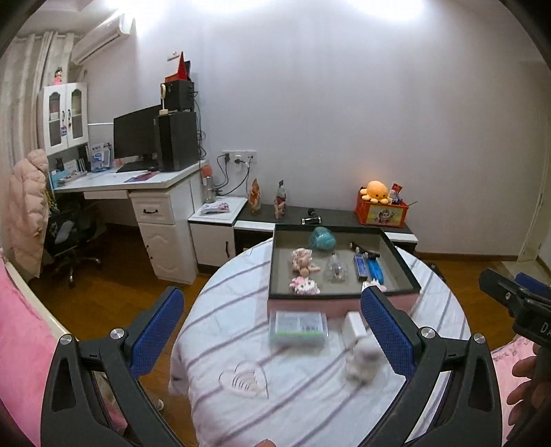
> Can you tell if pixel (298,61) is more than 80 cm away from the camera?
Yes
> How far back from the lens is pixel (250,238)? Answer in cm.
130.1 cm
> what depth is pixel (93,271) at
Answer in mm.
1318 mm
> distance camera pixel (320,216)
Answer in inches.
55.4 in
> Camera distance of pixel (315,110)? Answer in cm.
124.6 cm
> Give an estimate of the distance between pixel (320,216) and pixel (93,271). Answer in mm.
1927 mm
